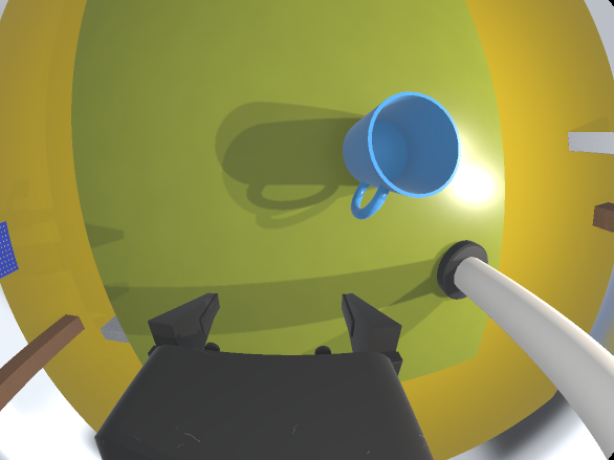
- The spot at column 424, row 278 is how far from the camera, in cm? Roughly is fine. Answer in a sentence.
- It's 32 cm away.
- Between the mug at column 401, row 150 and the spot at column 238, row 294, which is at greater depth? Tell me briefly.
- the spot at column 238, row 294
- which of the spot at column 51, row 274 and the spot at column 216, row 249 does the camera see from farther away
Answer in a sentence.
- The spot at column 51, row 274 is deeper.
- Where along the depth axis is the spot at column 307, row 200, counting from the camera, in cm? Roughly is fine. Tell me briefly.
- Somewhere near 29 cm.
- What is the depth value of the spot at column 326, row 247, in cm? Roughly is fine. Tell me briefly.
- Somewhere near 30 cm.
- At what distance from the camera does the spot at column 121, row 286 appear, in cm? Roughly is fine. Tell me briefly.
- 31 cm from the camera.
